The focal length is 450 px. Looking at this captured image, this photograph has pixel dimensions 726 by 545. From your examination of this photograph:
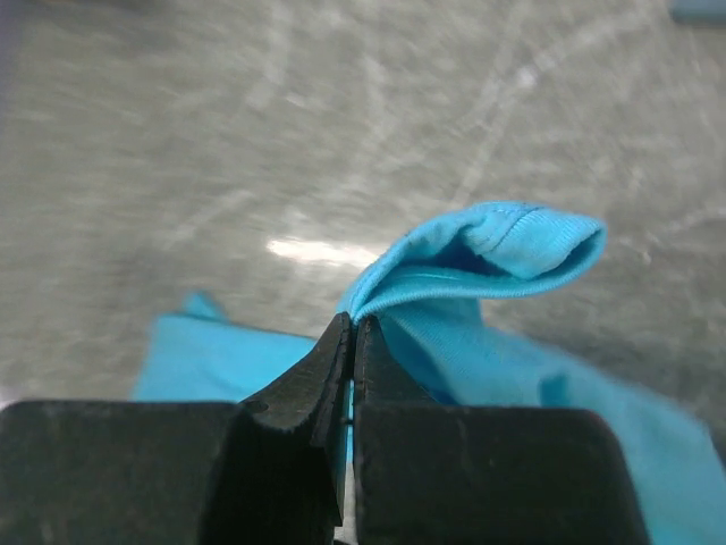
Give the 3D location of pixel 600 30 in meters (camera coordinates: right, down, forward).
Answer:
(0.197, -0.208, 0.381)

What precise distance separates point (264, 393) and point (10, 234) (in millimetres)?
696

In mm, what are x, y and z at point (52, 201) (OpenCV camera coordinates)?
(-418, -90, 575)

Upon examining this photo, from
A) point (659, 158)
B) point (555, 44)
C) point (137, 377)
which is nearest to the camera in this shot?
point (659, 158)

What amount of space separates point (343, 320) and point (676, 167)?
0.341 metres

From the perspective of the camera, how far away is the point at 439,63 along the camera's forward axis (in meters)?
0.425

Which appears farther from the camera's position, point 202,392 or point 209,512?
point 202,392

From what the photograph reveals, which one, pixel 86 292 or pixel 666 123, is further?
pixel 86 292

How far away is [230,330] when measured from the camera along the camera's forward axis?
0.456 metres

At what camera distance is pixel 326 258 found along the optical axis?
0.435 metres

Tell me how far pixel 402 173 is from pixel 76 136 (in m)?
0.452

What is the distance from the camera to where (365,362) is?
0.327 ft

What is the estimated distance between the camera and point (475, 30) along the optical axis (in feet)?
1.371

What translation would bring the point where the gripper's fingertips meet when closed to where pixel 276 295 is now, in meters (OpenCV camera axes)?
(-0.091, 0.007, 0.298)

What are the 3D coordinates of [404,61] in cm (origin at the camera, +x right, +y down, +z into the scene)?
(3.2, -20.6, 43.8)

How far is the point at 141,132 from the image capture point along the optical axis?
1.770ft

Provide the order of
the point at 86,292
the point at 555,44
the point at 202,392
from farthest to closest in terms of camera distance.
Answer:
1. the point at 86,292
2. the point at 202,392
3. the point at 555,44

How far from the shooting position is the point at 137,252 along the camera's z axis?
0.516m

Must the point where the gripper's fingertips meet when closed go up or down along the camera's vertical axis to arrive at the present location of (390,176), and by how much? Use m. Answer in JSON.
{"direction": "up", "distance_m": 0.108}

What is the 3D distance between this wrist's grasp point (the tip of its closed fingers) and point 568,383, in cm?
16.8

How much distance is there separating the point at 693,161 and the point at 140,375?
56.6 cm

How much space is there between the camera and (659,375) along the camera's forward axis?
333mm

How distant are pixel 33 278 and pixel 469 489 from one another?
0.697 m

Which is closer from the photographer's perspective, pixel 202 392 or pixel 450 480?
pixel 450 480

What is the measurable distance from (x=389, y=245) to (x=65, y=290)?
1.380 ft

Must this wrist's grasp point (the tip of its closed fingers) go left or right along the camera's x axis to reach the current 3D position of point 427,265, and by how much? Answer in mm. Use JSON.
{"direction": "right", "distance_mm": 26}

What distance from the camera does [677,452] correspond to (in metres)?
0.273
